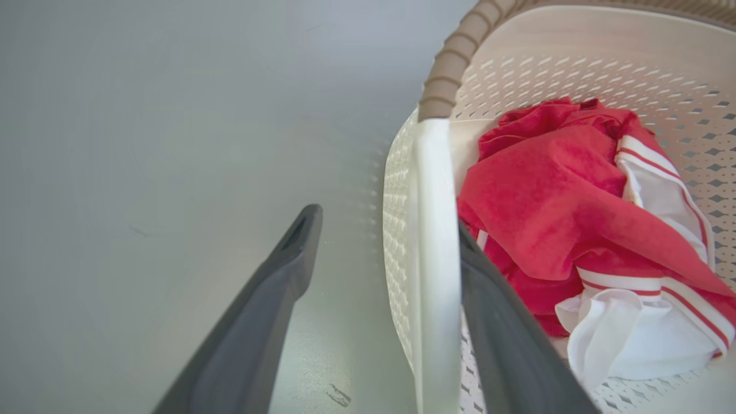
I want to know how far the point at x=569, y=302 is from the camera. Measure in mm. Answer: 170 millimetres
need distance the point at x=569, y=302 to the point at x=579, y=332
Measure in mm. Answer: 19 millimetres
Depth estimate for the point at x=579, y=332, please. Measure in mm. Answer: 156 millimetres
